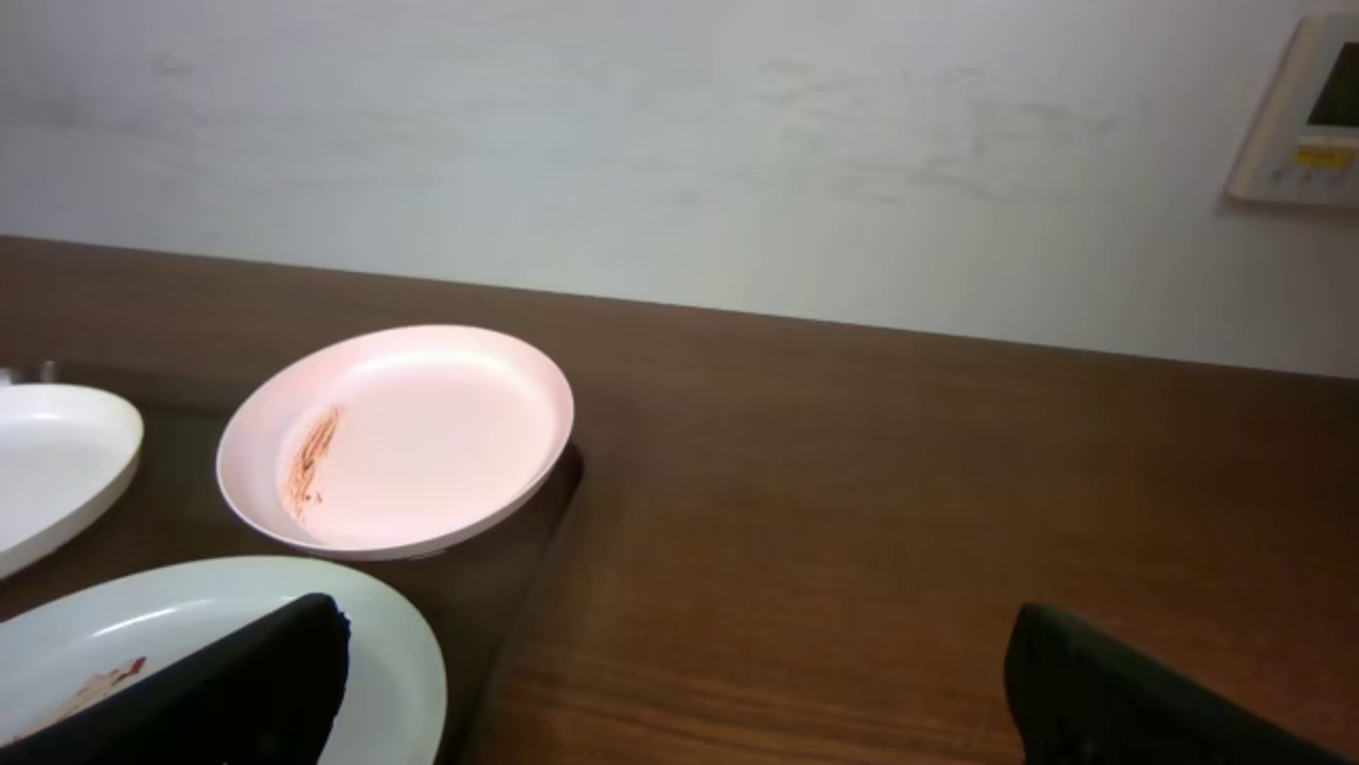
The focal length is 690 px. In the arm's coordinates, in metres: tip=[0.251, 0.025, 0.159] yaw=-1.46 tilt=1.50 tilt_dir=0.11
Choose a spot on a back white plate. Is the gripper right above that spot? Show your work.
Back white plate: at (400, 434)
Spot straight below the gripper: below the image
Gap right in the image ≈ -0.159 m
Gap up in the image ≈ 0.275 m
Image right, in the arm's axes = (cos(yaw), sin(yaw)) = (cos(-1.46), sin(-1.46)) = (0.111, -0.994)
Image up, in the arm's axes = (-sin(yaw), cos(yaw)) = (0.994, 0.111)
Move = gap right * image right + gap up * image up = -0.159 * (0.111, -0.994) + 0.275 * (0.994, 0.111) = (0.256, 0.189) m
New position = tip + move = (0.251, 0.025) + (0.256, 0.189) = (0.507, 0.214) m
Length of the move = sqrt(0.256^2 + 0.189^2) = 0.318 m
Lined up (within 0.02 m)? 0.318 >= 0.02, so no
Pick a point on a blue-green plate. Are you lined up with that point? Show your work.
Blue-green plate: at (391, 664)
Spot straight below the gripper: below the image
Gap right in the image ≈ -0.105 m
Gap up in the image ≈ 0.115 m
Image right, in the arm's axes = (cos(yaw), sin(yaw)) = (cos(-1.46), sin(-1.46)) = (0.111, -0.994)
Image up, in the arm's axes = (-sin(yaw), cos(yaw)) = (0.994, 0.111)
Move = gap right * image right + gap up * image up = -0.105 * (0.111, -0.994) + 0.115 * (0.994, 0.111) = (0.103, 0.117) m
New position = tip + move = (0.251, 0.025) + (0.103, 0.117) = (0.354, 0.142) m
Length of the move = sqrt(0.103^2 + 0.117^2) = 0.156 m
Lined up (within 0.02 m)? 0.156 >= 0.02, so no
